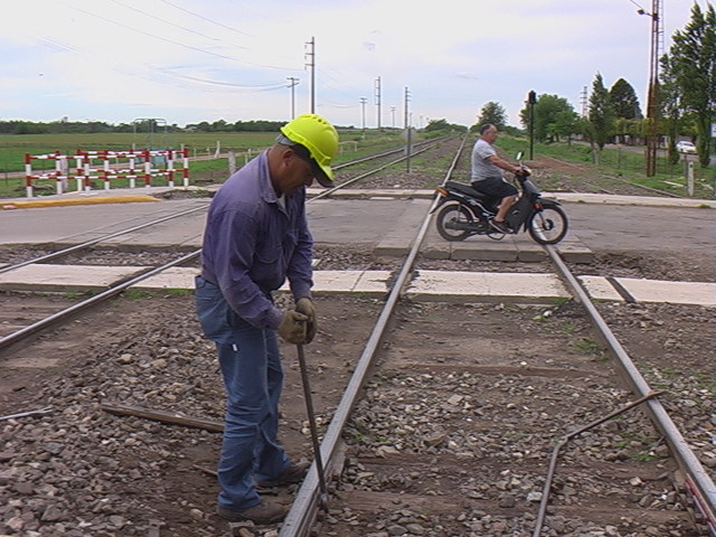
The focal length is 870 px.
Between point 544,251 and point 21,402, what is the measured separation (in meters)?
8.02

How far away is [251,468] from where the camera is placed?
4.23 meters

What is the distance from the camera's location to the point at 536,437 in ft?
17.4

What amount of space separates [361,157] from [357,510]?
47.4 m

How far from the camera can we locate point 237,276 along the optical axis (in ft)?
12.4

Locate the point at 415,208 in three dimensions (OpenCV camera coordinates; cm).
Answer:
(124, -129, 1873)

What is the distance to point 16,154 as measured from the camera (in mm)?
50031

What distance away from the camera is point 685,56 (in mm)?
39281

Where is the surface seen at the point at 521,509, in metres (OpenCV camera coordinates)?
(0.82, 1.21, 4.34)

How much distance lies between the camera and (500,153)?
5838 centimetres

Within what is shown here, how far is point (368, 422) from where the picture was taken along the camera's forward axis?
217 inches

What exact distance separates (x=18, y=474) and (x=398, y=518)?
6.27ft

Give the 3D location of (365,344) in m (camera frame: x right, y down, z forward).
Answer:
(0.06, 0.64, 7.39)

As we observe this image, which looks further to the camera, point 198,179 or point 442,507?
point 198,179

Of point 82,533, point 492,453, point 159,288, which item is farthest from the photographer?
point 159,288

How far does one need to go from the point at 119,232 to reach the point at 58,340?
23.3 ft

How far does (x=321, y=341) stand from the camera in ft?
24.6

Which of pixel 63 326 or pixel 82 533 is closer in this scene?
pixel 82 533

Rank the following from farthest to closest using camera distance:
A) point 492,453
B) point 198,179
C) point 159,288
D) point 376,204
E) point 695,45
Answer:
point 695,45, point 198,179, point 376,204, point 159,288, point 492,453

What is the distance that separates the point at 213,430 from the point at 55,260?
6.94 m

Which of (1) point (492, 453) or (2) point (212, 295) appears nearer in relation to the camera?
(2) point (212, 295)

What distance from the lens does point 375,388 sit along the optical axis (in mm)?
6164

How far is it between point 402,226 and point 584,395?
923cm
